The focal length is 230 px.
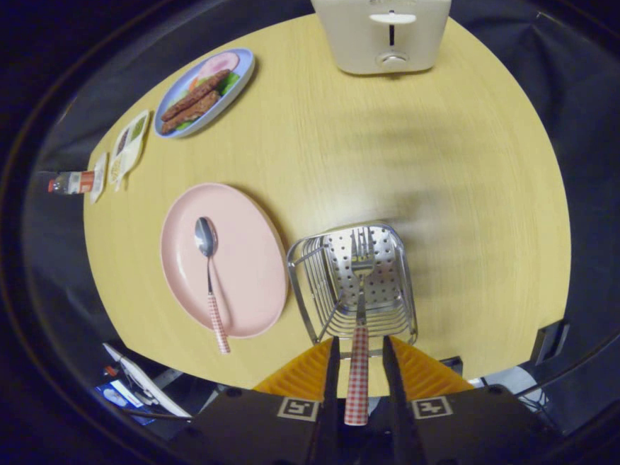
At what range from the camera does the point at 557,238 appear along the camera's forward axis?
0.521 feet

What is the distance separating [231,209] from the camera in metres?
0.262

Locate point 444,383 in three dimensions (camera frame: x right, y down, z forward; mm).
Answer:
(52, 76, 64)

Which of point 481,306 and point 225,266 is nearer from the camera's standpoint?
point 481,306

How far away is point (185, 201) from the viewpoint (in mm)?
265

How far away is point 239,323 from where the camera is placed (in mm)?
272

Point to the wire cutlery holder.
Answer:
[355,284]

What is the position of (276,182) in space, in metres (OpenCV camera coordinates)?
(-0.040, -0.065, 0.255)

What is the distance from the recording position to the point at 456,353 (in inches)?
8.18

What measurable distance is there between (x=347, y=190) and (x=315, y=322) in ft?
0.586

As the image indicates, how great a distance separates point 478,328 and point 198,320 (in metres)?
0.365

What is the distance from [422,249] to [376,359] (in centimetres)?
17.8

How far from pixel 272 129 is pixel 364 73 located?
139mm

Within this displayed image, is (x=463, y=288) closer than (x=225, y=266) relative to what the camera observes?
Yes

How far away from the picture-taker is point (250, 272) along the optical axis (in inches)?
10.36

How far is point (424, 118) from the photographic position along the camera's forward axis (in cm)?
20.3

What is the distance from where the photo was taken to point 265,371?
28.4 cm
